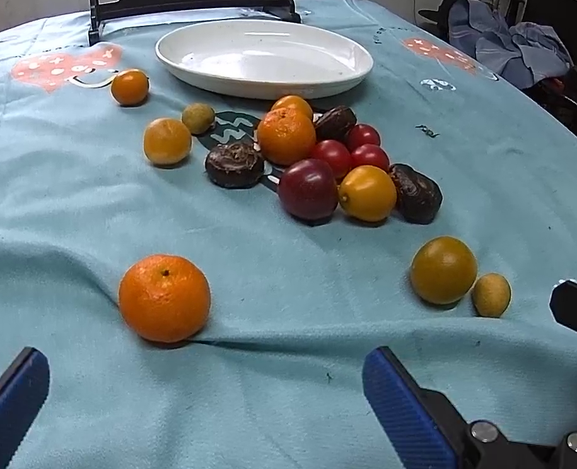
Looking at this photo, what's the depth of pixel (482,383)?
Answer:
0.167 metres
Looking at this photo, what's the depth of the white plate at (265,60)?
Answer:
0.453 metres
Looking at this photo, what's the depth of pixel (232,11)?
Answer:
0.671 metres
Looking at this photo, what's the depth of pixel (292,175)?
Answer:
0.242 metres
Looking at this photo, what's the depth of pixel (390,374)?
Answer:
0.100 metres
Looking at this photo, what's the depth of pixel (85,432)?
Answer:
0.133 metres
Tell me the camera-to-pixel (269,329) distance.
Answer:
0.190 metres
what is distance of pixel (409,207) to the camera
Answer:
0.260 metres
